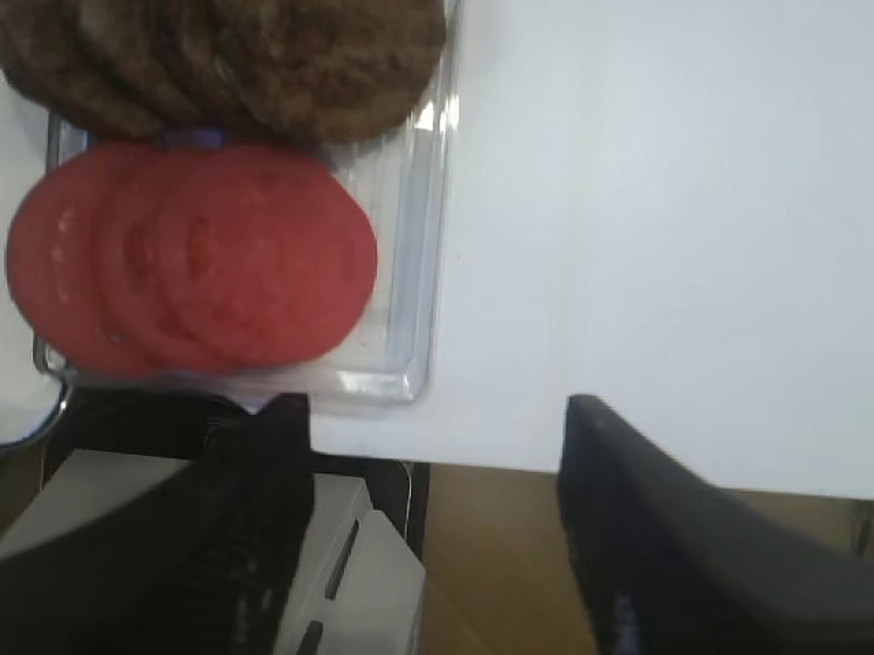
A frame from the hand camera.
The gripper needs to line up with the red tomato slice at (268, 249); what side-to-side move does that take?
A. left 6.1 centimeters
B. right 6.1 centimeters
A
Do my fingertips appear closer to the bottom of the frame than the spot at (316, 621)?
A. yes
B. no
B
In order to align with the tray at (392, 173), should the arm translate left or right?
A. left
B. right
A
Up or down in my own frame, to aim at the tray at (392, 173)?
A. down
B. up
B
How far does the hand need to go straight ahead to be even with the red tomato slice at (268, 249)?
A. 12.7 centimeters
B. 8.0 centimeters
A
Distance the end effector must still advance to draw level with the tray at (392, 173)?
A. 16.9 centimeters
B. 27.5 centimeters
A
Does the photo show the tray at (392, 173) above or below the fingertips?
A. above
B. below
A
